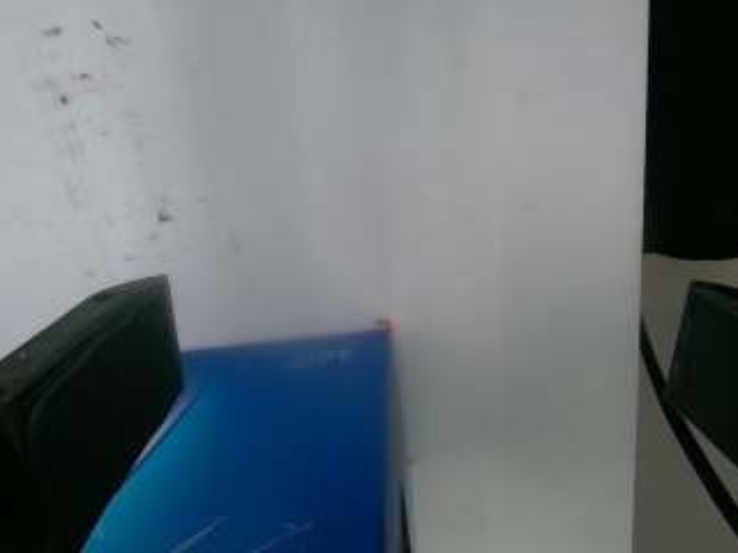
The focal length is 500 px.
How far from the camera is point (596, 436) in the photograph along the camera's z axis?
308 mm

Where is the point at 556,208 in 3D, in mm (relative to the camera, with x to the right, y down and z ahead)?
(100, -36, 265)

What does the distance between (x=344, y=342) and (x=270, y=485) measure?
113 millimetres

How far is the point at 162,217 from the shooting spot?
10.81 inches

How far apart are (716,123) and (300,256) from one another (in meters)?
0.311

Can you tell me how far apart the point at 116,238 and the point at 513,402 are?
249mm

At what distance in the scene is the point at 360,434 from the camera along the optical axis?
0.646ft

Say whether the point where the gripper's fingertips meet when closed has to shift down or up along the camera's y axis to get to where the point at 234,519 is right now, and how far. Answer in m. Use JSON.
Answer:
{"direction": "down", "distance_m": 0.071}

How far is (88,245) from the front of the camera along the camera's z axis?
0.924 ft

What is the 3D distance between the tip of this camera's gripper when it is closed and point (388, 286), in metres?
0.169

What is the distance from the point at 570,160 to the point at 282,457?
199 mm

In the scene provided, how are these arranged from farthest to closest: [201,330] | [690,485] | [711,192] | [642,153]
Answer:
1. [690,485]
2. [711,192]
3. [201,330]
4. [642,153]

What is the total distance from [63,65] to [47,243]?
97 millimetres

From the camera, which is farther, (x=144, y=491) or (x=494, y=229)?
(x=494, y=229)

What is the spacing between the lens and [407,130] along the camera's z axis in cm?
25.5

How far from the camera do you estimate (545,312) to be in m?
0.283

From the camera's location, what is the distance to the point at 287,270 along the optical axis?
28.2 cm

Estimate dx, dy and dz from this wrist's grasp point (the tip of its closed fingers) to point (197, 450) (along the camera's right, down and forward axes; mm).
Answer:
(-79, 62, 86)

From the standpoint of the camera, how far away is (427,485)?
12.77 inches

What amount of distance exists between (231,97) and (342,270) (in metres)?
0.106

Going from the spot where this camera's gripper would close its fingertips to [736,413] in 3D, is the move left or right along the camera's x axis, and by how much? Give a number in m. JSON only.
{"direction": "right", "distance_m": 0.048}

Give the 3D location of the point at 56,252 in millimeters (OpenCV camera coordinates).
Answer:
(-177, -14, 284)

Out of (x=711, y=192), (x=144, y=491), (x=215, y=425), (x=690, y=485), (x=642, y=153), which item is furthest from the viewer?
(x=690, y=485)

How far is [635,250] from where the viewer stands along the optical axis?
0.270 m

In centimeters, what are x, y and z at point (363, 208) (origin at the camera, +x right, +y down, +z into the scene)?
(-0.3, -3.6, 26.9)

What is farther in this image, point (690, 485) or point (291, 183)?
point (690, 485)

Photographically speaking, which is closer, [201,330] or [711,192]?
[201,330]
